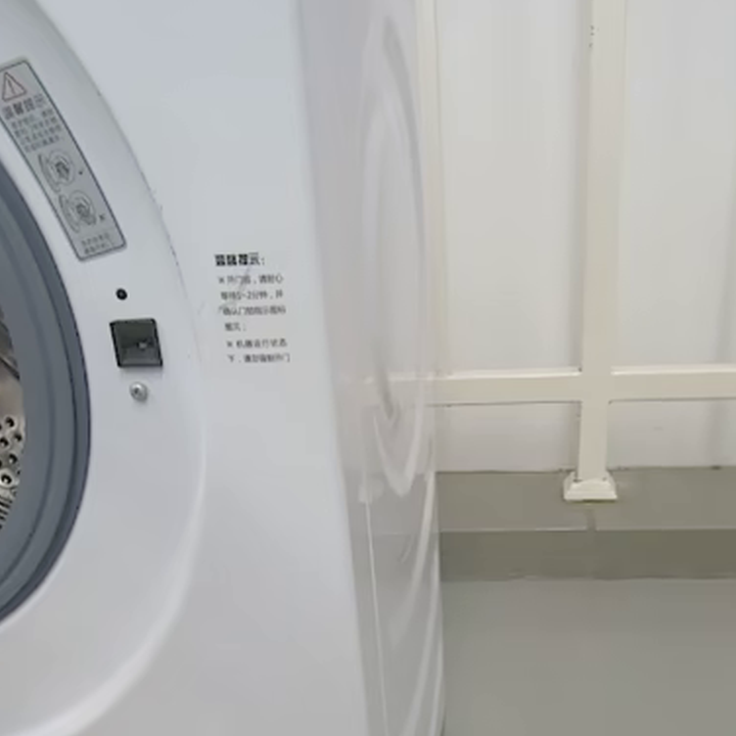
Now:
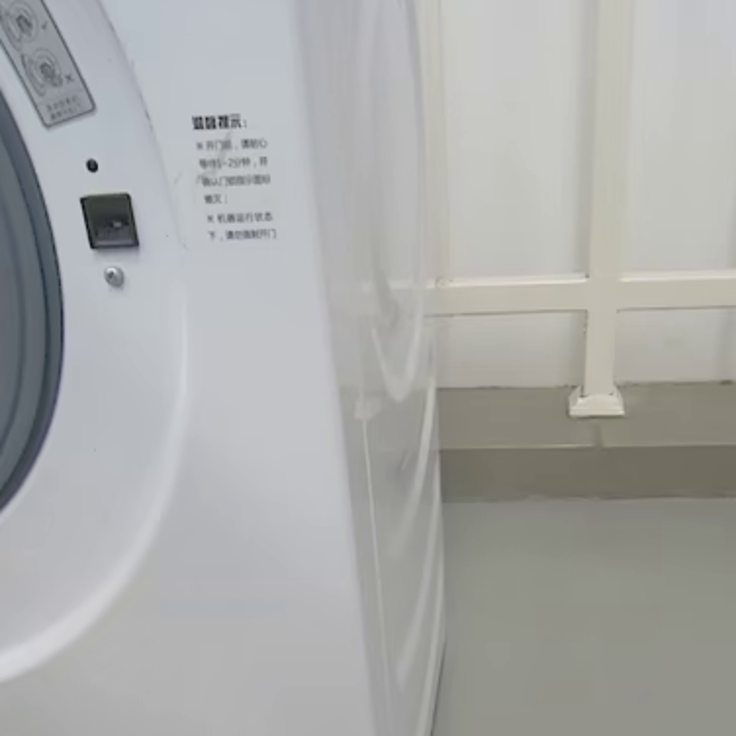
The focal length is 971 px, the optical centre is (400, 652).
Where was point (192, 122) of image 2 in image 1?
[215, 259]
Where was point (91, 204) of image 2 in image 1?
[119, 327]
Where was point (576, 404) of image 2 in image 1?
[570, 488]
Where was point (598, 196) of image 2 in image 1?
[589, 294]
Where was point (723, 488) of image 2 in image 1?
[713, 569]
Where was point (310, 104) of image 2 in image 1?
[321, 245]
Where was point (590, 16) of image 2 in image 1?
[580, 129]
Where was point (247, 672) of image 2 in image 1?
out of view
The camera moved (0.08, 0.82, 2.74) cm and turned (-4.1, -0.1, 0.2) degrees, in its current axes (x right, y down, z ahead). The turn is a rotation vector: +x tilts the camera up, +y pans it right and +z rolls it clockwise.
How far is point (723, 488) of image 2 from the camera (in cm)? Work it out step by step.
In image 1: (713, 569)
Lens distortion: small
Without the rotation = (713, 569) rotated by (4.1, 0.1, -0.2) degrees = (717, 497)
Disparity in y = 497 − 488 = 9 px, too small to triangulate
Depth ≈ 120.0 cm
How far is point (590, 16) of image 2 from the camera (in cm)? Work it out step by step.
In image 1: (580, 129)
Lens distortion: too large to triangulate
Depth ≈ 105.0 cm
